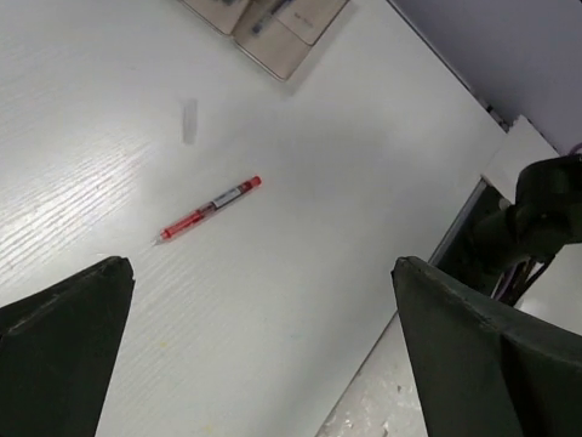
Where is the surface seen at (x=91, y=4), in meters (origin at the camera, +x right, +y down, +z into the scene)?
(-0.192, -0.205, 0.445)

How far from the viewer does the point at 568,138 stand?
72.8 cm

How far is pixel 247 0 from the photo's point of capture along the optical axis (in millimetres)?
475

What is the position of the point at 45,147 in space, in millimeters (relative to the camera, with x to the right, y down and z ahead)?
(-195, -56, 369)

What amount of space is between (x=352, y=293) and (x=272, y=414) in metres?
0.139

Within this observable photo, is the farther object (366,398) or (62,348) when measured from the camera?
(366,398)

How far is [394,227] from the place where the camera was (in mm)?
521

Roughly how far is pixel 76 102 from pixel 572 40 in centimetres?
64.0

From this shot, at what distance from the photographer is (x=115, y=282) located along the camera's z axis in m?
0.134

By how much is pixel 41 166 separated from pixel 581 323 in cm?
64.2

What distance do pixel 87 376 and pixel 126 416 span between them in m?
0.239

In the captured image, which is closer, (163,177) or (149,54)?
(163,177)

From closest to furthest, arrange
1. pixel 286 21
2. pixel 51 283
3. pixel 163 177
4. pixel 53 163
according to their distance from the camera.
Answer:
pixel 51 283 < pixel 53 163 < pixel 163 177 < pixel 286 21

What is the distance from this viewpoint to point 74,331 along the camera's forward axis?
0.107 m

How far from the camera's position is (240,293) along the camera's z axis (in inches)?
15.83

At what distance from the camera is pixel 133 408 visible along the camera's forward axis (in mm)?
328

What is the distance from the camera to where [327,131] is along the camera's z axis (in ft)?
1.737

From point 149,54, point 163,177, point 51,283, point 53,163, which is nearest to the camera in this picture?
point 51,283

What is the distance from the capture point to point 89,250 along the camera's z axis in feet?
1.165

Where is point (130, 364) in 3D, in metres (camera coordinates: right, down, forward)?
(-0.116, 0.105, 0.338)

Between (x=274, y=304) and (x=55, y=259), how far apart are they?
0.588ft

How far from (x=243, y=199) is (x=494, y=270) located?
1.012ft

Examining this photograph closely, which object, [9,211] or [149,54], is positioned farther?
[149,54]
